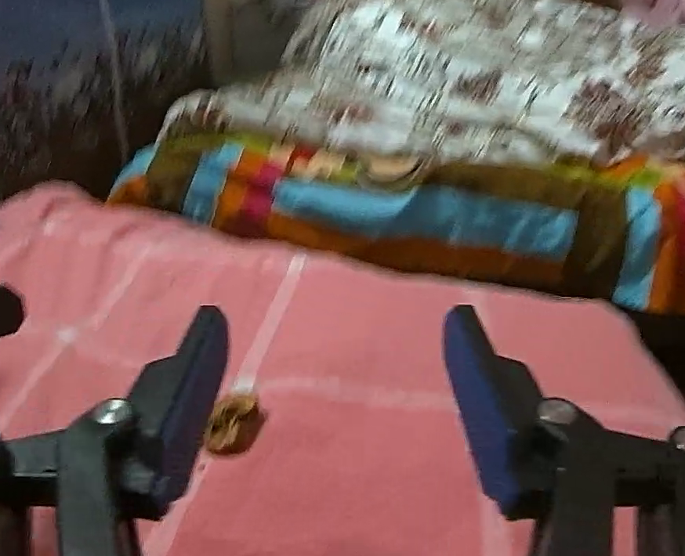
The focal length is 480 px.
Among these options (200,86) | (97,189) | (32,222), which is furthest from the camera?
(200,86)

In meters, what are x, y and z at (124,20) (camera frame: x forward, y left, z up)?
(1.139, 0.636, 0.721)

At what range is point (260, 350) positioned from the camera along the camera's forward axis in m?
0.228

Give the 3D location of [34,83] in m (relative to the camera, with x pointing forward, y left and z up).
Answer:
(0.875, 0.715, 0.420)

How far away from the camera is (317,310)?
0.830 ft

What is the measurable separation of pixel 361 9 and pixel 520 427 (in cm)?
136.9

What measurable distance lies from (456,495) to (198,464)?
3.68 inches

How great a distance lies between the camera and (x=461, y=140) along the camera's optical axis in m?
0.694

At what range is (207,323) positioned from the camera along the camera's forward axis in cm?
10.8

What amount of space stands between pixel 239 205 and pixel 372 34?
76.4 centimetres

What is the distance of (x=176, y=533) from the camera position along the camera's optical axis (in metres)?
0.139

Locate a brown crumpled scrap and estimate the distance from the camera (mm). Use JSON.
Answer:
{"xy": [234, 424], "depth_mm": 177}

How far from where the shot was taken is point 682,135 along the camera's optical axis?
2.118ft

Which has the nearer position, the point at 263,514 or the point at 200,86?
the point at 263,514

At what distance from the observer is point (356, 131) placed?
28.41 inches

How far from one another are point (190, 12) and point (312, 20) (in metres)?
0.485

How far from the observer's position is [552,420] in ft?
0.254

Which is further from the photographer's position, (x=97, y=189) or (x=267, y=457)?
(x=97, y=189)
